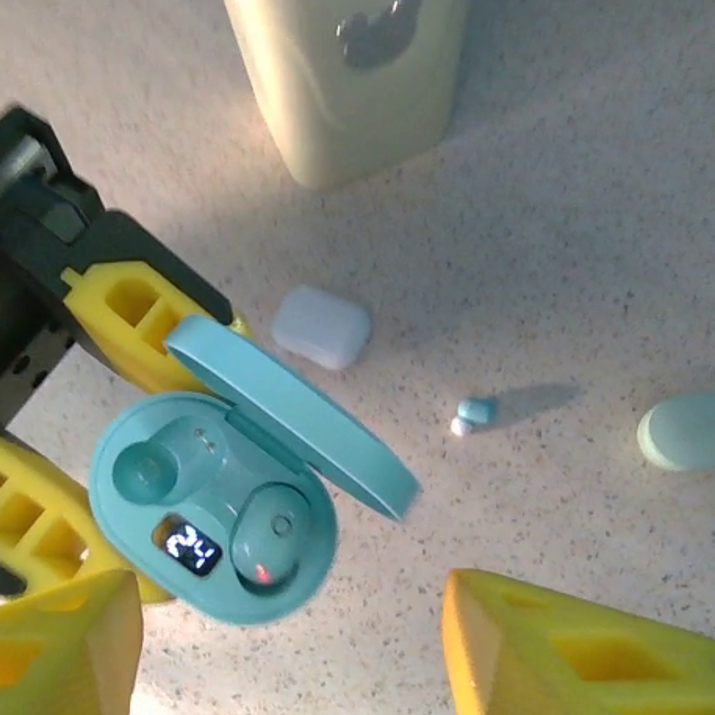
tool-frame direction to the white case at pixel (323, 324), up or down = down
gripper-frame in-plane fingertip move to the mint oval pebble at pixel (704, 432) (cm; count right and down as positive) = (22.0, 9.7)
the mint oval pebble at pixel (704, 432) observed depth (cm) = 31.9
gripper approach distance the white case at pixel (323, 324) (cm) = 28.7
